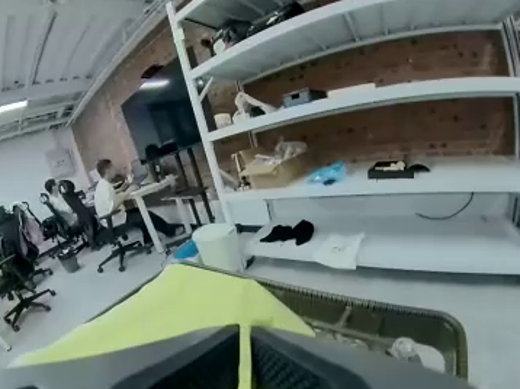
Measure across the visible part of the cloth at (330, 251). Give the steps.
Physical size ~ 25.4 cm
Edge pixels: (314, 251), (358, 251)
Size in pixels = 358 - 314 = 44 px
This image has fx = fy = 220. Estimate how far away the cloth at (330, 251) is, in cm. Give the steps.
Depth = focal length * physical size / size in pixels = 220 * 25.4 / 44 = 127.0 cm
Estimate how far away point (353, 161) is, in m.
1.503
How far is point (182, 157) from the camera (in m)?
2.335
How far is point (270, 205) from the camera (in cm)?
201.8
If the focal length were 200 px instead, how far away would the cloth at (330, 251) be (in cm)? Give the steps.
Depth = focal length * physical size / size in pixels = 200 * 25.4 / 44 = 115.5 cm
